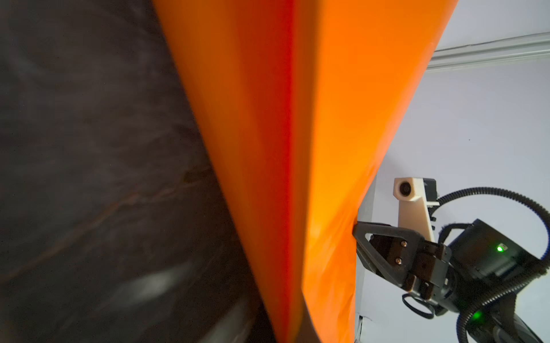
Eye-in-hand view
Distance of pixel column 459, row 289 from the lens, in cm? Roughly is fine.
25 cm.
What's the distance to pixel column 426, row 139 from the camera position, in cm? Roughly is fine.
49 cm.
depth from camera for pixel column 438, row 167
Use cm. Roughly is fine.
48 cm.
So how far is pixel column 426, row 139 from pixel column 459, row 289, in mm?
348 mm.
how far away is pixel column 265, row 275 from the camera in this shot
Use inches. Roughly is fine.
3 in.
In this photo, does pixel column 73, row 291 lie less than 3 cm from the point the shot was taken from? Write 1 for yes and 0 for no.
0
